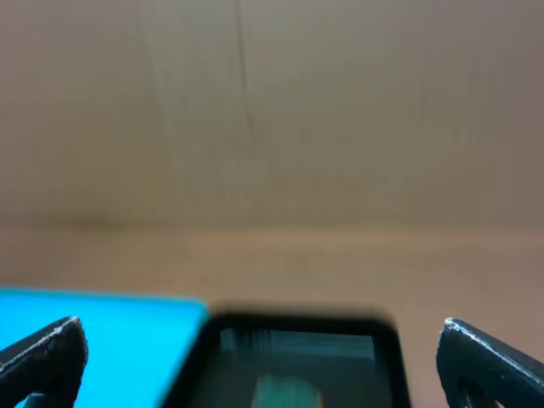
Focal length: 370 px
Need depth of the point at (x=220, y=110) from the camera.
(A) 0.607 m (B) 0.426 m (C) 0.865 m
A
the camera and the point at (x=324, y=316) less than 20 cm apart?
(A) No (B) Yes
A
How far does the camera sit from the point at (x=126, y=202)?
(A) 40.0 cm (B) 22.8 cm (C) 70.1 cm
C
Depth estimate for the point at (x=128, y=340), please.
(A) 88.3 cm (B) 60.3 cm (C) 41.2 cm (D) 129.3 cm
C
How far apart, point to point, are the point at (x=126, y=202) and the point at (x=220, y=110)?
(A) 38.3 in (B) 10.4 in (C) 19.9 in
B
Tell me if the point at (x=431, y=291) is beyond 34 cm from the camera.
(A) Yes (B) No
A
